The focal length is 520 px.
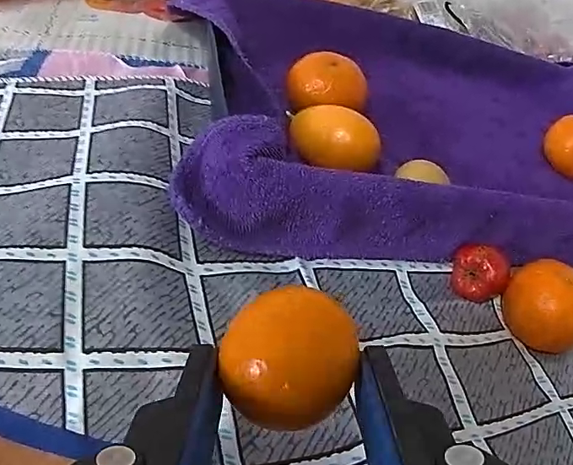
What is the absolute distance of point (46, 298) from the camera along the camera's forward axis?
0.146 meters

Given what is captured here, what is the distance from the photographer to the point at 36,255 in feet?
0.512

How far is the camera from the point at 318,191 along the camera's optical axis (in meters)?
0.175

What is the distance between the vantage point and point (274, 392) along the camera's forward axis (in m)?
0.102

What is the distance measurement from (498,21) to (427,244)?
302 millimetres

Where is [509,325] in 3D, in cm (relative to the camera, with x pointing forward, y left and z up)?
(19.2, -8.9, -3.7)

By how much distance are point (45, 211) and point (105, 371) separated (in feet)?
0.220

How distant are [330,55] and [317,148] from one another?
67 millimetres

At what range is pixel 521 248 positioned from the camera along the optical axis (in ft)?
0.686

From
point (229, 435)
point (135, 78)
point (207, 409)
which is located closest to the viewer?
point (207, 409)

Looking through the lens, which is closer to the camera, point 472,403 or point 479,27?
point 472,403

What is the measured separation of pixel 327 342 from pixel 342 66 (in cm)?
18.0

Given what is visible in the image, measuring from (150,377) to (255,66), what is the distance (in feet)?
0.686

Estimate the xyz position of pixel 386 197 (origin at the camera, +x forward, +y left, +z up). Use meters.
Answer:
(0.182, -0.036, 0.012)

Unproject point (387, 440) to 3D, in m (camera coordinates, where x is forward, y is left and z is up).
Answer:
(0.085, -0.018, -0.036)

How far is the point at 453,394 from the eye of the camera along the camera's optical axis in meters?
0.164

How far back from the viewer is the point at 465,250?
20.0 cm

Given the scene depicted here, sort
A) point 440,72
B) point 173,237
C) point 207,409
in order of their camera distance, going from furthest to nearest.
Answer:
1. point 440,72
2. point 173,237
3. point 207,409

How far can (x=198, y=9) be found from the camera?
0.873 ft

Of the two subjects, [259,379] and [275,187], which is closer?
[259,379]

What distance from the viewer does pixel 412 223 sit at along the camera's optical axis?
0.627 ft

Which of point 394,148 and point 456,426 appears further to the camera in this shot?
point 394,148

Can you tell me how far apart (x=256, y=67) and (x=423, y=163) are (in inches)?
5.01
